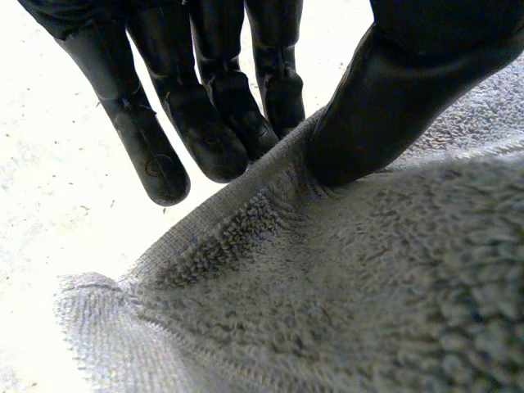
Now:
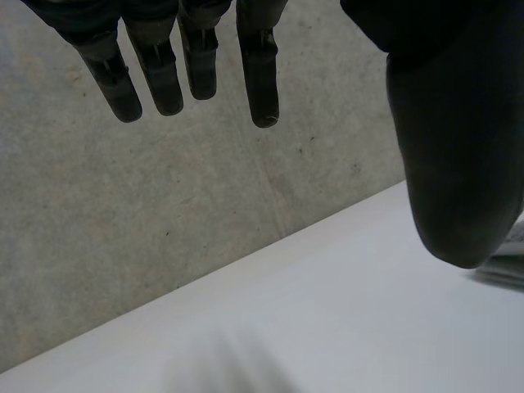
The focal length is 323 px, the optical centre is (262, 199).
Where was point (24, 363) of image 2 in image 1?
out of view
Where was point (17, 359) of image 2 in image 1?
out of view
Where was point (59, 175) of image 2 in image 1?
out of view
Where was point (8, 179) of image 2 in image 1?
out of view
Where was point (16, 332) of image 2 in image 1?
out of view
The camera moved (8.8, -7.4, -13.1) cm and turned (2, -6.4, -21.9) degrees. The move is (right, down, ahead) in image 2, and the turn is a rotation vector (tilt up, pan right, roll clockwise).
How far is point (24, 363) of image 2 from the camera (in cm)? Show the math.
Same point in image 1: out of view, so can't triangulate
Estimated depth ≈ 50.6 cm
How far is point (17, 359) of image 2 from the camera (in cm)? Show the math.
Same point in image 1: out of view, so can't triangulate
Estimated depth ≈ 50.6 cm
